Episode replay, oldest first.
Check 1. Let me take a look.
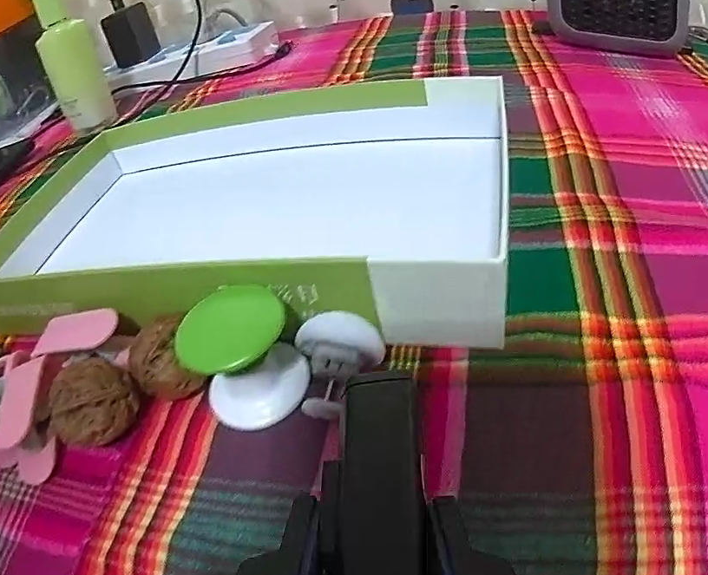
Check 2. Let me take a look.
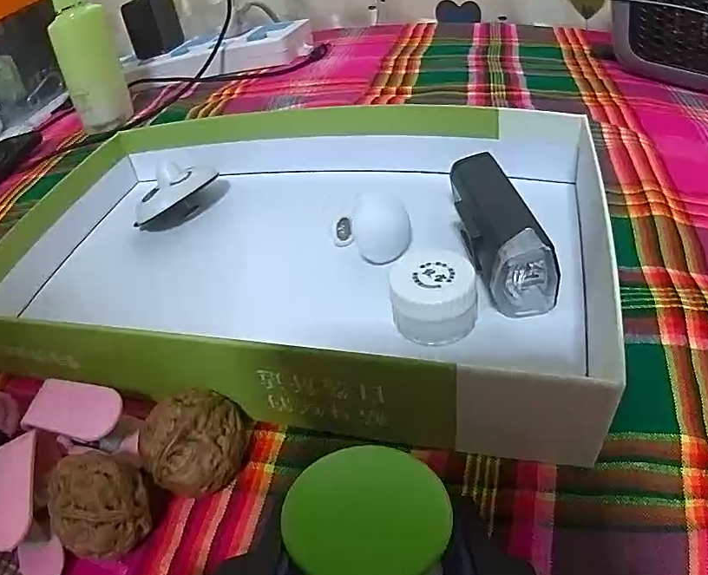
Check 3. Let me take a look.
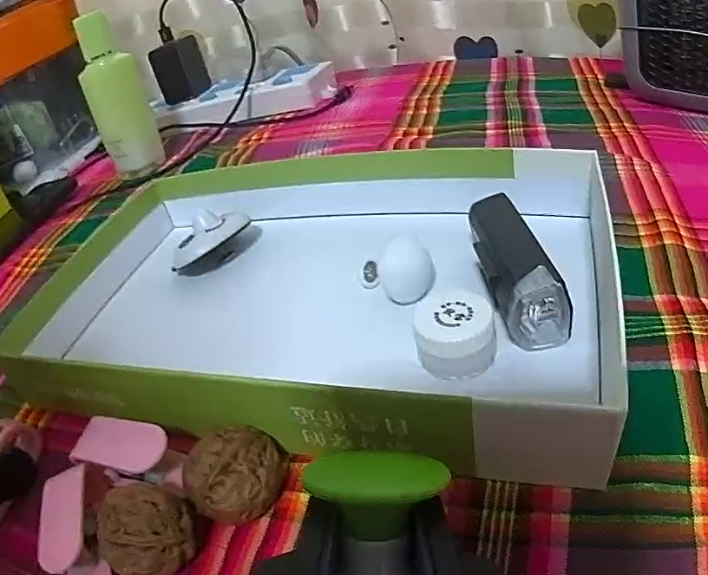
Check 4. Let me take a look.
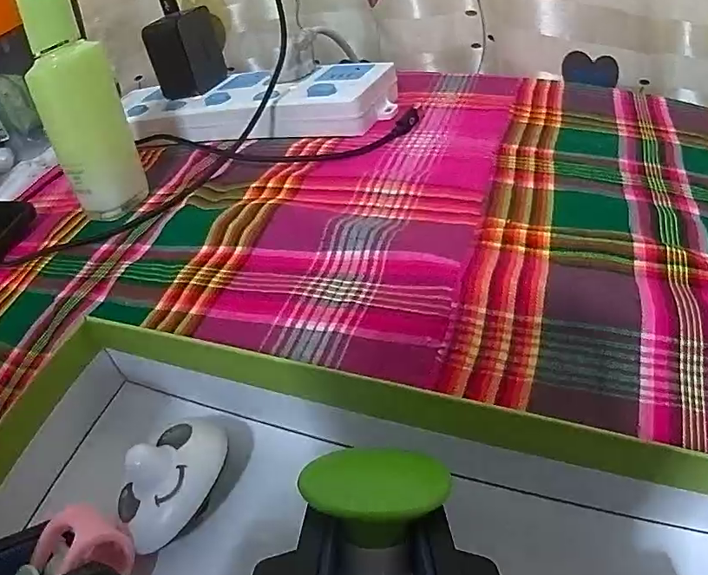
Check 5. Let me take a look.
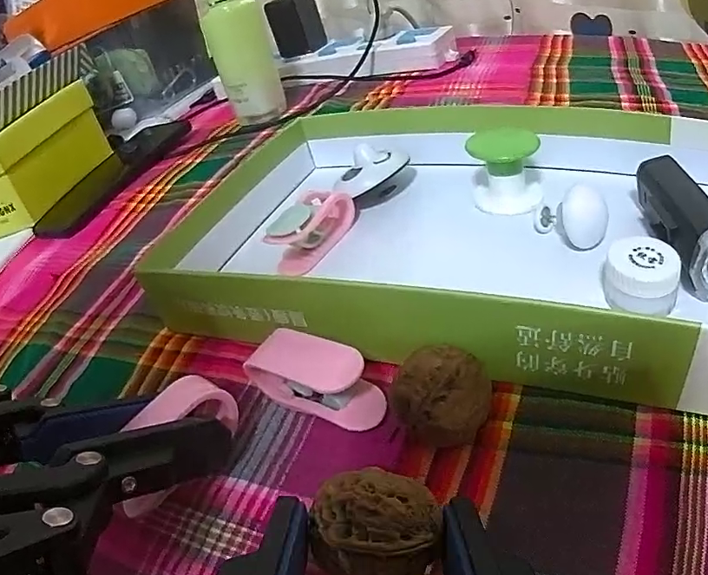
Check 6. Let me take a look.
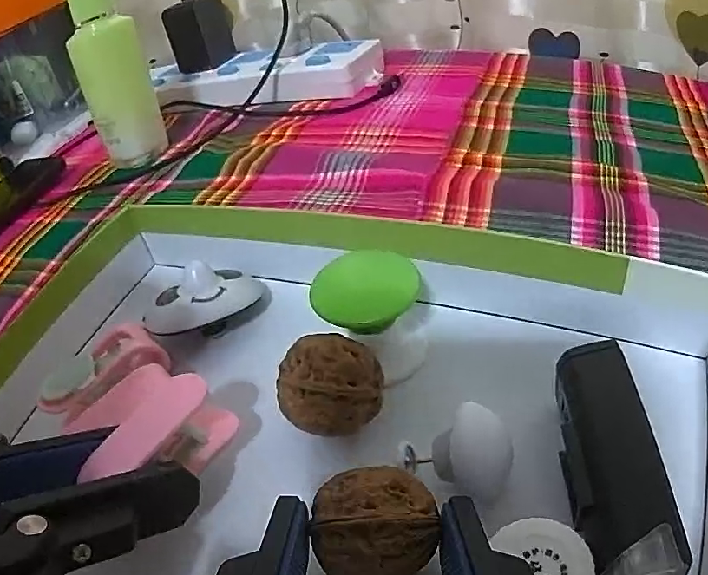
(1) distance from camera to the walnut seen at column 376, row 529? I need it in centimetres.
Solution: The camera is separated from the walnut seen at column 376, row 529 by 10.2 centimetres.
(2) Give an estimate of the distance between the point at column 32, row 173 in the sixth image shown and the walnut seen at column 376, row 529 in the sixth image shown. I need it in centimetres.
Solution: From the point at column 32, row 173 in the sixth image shown to the walnut seen at column 376, row 529 in the sixth image shown it is 39.5 centimetres.
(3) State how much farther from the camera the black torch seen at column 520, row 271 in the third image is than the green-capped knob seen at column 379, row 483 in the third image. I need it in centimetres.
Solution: With the green-capped knob seen at column 379, row 483 in the third image set to zero depth, the black torch seen at column 520, row 271 in the third image sits at 6.3 centimetres.
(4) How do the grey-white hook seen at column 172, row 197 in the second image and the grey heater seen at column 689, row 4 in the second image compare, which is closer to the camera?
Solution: Comparing the grey-white hook seen at column 172, row 197 in the second image with the grey heater seen at column 689, row 4 in the second image, the nearer to the camera is the grey-white hook.
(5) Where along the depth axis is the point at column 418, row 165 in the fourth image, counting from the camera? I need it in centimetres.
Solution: The depth of the point at column 418, row 165 in the fourth image is 28.0 centimetres.
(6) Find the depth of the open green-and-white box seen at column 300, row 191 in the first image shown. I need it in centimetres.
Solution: The estimated depth of the open green-and-white box seen at column 300, row 191 in the first image shown from the camera is 25.3 centimetres.
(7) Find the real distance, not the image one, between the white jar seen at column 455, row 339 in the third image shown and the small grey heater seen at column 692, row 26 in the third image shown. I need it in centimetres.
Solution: The distance separating the white jar seen at column 455, row 339 in the third image shown and the small grey heater seen at column 692, row 26 in the third image shown is roughly 32.1 centimetres.
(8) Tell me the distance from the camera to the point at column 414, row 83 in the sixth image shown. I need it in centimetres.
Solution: The point at column 414, row 83 in the sixth image shown appears at a camera distance of 37.7 centimetres.
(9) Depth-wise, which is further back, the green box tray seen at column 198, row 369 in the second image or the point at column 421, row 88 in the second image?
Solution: As for the green box tray seen at column 198, row 369 in the second image and the point at column 421, row 88 in the second image, the farther away is the point at column 421, row 88 in the second image.
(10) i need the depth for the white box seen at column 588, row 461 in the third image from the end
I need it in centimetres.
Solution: The camera sees the white box seen at column 588, row 461 in the third image from the end at a depth of 11.2 centimetres.
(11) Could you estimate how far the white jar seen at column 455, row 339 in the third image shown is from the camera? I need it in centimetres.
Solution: The z-distance from the camera to the white jar seen at column 455, row 339 in the third image shown is 16.0 centimetres.
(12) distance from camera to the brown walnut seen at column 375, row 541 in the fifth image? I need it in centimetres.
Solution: From the lens, the brown walnut seen at column 375, row 541 in the fifth image is about 10.0 centimetres away.
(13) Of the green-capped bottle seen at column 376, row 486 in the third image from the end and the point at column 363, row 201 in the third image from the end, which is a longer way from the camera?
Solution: Checking the green-capped bottle seen at column 376, row 486 in the third image from the end against the point at column 363, row 201 in the third image from the end, the farther from the camera turns out to be the point at column 363, row 201 in the third image from the end.
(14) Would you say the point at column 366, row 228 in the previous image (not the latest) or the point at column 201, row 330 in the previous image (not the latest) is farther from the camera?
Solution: Of the point at column 366, row 228 in the previous image (not the latest) and the point at column 201, row 330 in the previous image (not the latest), the one farther from the camera is the point at column 366, row 228 in the previous image (not the latest).
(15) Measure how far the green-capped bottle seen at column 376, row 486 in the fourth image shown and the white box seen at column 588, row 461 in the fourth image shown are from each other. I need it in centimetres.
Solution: Straight-line distance, the green-capped bottle seen at column 376, row 486 in the fourth image shown to the white box seen at column 588, row 461 in the fourth image shown: 5.1 centimetres.
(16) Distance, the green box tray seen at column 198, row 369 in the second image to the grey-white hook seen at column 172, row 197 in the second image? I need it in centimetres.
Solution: The green box tray seen at column 198, row 369 in the second image and the grey-white hook seen at column 172, row 197 in the second image are 11.5 centimetres apart.
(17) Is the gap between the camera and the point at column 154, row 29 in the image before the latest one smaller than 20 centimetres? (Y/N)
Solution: N
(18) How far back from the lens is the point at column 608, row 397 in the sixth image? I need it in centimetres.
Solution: The distance from the camera to the point at column 608, row 397 in the sixth image is 11.7 centimetres.
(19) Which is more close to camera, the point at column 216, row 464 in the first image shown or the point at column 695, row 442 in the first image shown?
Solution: From the camera's viewpoint, the closer of the point at column 216, row 464 in the first image shown and the point at column 695, row 442 in the first image shown is the point at column 695, row 442 in the first image shown.
